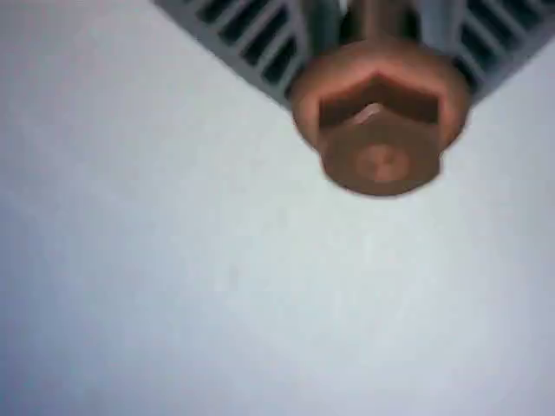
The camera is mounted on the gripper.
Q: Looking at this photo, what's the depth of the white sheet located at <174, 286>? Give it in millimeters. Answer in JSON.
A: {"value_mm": 312}
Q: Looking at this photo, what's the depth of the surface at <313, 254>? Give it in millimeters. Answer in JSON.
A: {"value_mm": 278}
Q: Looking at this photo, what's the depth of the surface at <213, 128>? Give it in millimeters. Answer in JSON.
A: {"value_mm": 278}
